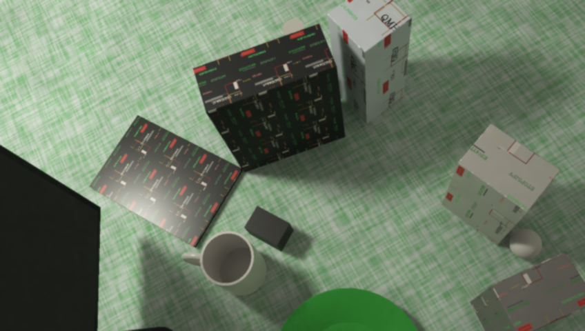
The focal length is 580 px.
**What's the 3D distance the box at (497,183) to the ball at (525,243)?**
approx. 15.0 cm

**From the camera, how far is pixel (97,210)?**
approx. 78.6 cm

**Does the camera see pixel (295,152) at a greater distance than the box at (497,183)?**
yes

